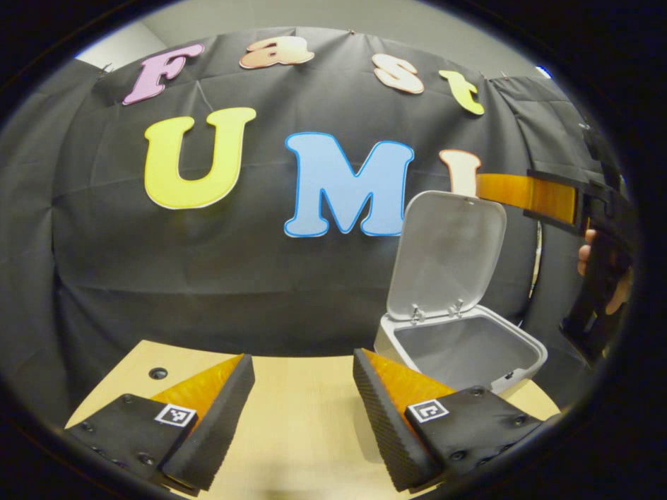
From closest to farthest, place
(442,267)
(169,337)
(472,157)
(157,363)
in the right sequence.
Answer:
(442,267)
(157,363)
(169,337)
(472,157)

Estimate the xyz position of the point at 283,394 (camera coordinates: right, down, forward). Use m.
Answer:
(-0.104, 0.394, 0.430)

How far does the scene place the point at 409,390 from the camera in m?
0.086

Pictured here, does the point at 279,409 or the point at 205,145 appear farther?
the point at 205,145

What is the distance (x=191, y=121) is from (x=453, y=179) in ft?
2.863

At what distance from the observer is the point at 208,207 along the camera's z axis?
533mm

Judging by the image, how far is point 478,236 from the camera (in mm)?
307

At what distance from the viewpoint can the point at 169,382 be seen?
36.8cm

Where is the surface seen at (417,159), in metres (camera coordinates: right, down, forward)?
(0.287, -0.335, 0.655)

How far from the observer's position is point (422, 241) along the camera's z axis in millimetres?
292

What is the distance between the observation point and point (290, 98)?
0.533 metres

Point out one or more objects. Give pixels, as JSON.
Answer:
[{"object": "white desktop bin", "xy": [517, 348]}, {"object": "light wooden table", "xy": [299, 435]}]

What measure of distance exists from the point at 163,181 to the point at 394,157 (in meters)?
0.692

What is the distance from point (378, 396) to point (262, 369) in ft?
1.865

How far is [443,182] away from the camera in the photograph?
0.690 meters

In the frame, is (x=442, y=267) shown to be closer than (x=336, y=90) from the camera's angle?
Yes

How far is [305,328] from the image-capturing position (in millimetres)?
655

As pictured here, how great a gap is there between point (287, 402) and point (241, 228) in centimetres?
51.9
